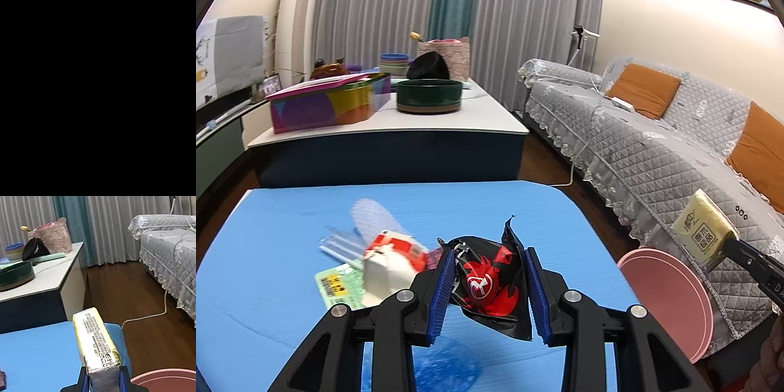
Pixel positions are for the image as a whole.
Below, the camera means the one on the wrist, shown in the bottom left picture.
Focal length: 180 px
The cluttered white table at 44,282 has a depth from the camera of 0.5 m.
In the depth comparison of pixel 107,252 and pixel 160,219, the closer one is pixel 160,219.
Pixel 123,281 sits 1.7 m from the camera.
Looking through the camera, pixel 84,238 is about 2.1 m away.
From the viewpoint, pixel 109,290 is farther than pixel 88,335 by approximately 1.4 m.
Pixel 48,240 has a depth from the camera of 0.9 m.
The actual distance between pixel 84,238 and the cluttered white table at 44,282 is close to 1.8 m.
